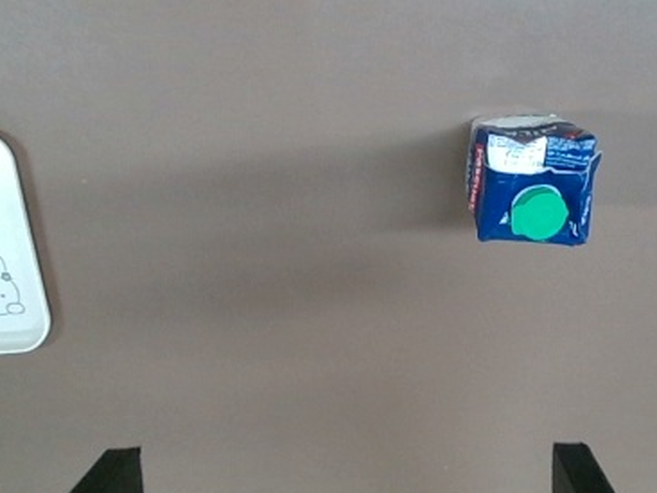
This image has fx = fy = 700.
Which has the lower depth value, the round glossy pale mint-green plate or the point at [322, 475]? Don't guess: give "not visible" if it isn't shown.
not visible

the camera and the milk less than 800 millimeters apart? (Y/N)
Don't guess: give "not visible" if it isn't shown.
Y

